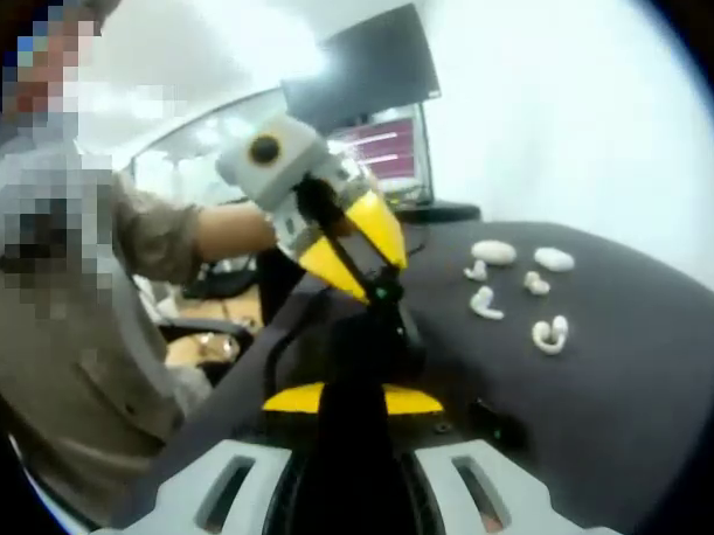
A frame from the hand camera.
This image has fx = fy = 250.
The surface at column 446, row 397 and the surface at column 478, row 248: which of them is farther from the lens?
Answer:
the surface at column 478, row 248
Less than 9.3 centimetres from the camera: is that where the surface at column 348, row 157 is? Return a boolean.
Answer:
false
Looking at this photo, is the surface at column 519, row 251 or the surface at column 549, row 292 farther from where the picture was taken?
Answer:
the surface at column 519, row 251
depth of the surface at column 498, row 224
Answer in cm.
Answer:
61.3 centimetres
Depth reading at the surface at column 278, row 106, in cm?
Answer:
241.2 centimetres
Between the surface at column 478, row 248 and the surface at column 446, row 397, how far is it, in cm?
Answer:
25.2 centimetres
